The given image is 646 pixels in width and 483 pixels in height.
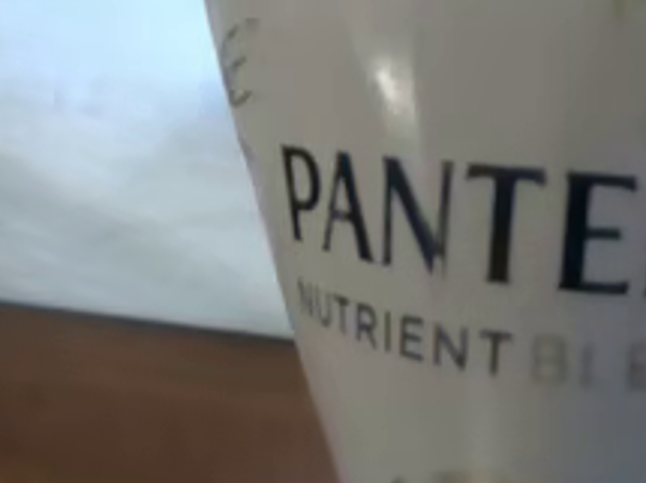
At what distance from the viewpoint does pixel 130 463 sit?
422mm

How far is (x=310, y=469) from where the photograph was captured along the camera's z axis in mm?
377

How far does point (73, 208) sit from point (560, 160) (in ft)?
1.222

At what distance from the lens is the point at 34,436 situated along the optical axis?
0.457m

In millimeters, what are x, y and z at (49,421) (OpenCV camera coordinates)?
(-117, 80, 460)

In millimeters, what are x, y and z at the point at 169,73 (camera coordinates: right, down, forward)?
(-44, -50, 307)

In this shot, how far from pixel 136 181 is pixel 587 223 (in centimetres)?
32.6

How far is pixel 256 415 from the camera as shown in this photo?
1.333ft

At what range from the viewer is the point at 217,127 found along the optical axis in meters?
0.329

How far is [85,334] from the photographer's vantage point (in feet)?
1.591

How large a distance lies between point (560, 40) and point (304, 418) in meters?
0.353

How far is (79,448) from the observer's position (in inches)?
17.35

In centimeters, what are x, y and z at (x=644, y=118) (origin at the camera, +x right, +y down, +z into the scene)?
(1.7, -0.7, 5.1)

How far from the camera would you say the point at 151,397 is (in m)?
0.440

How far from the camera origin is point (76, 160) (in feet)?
1.232
